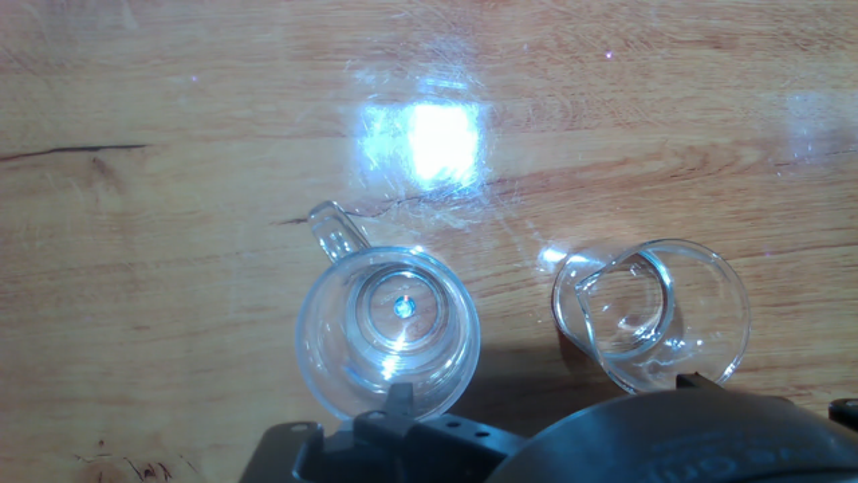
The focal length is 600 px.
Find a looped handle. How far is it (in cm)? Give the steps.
Position in the image: (341, 239)
Endpoints: (316, 206), (350, 252)
Apparent span = sqrt((350 - 316)^2 + (252 - 206)^2) = 57 px
Real span: about 4.1 cm
Distance from the camera = focal length * real span / apparent span = 600 * 4.1 / 57 = 43.2 cm
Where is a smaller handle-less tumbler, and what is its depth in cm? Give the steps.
Position in the image: (650, 307)
Endpoints: (558, 323), (749, 307)
Apparent span = sqrt((749 - 558)^2 + (323 - 307)^2) = 192 px
Real span: about 13.2 cm
Distance from the camera = focal length * real span / apparent span = 600 * 13.2 / 192 = 41.2 cm
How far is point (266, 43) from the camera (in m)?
0.424
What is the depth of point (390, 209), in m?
0.426
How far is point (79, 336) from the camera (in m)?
0.430
